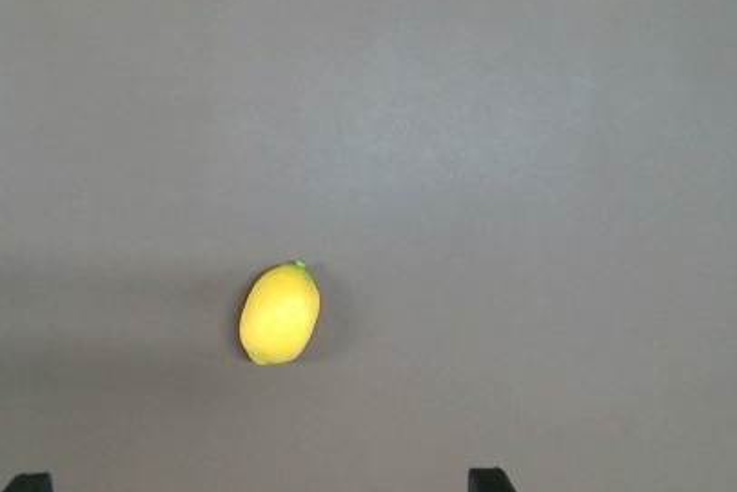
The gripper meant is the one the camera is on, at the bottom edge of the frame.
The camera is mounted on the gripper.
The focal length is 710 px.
What's the distance between the gripper's fingertips and the lemon? Report lengths in m. A rough figure will do. 0.41m.
